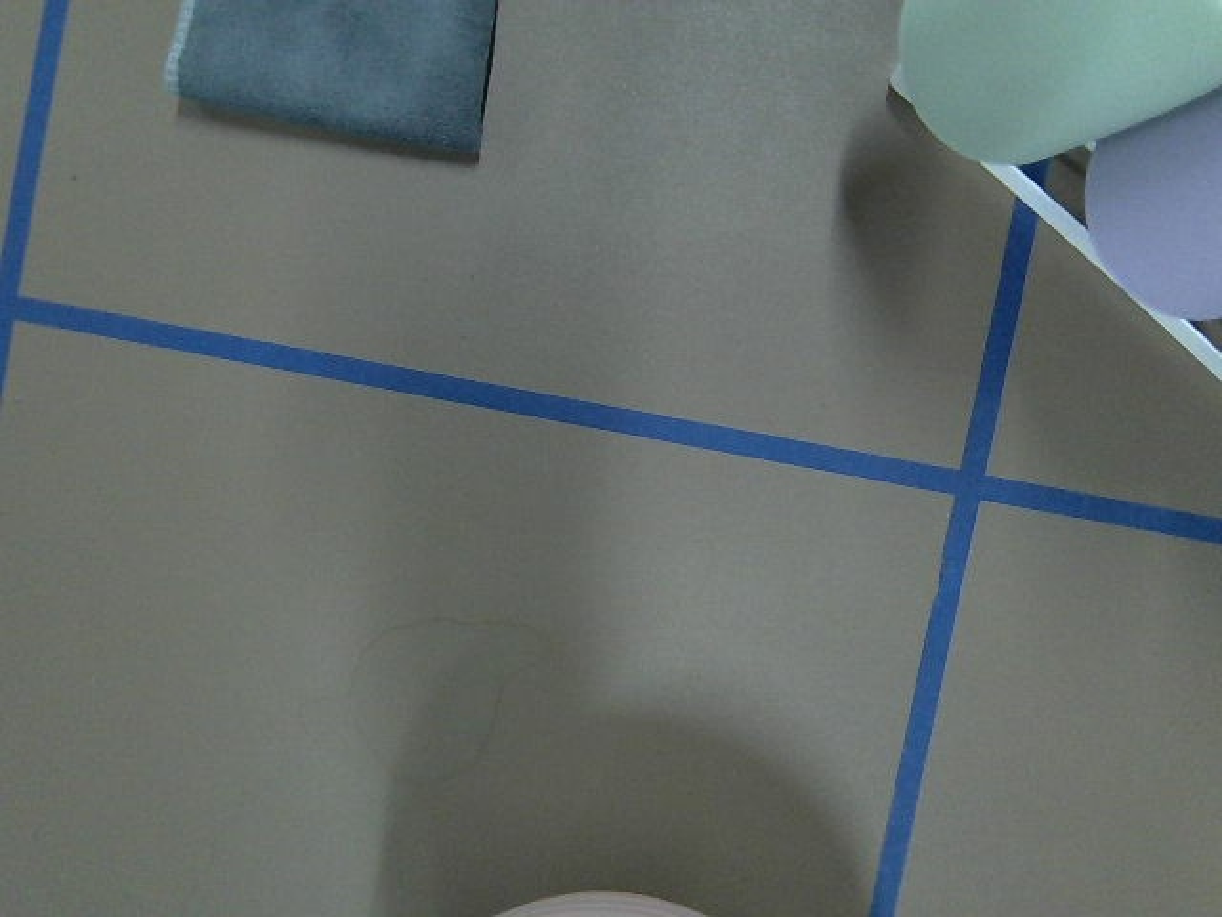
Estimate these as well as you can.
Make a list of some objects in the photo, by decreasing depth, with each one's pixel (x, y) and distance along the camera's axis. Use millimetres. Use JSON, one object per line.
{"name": "dark grey cloth", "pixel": [405, 71], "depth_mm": 341}
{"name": "white rack", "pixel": [1018, 182], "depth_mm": 331}
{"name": "light green cup", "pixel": [995, 81], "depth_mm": 247}

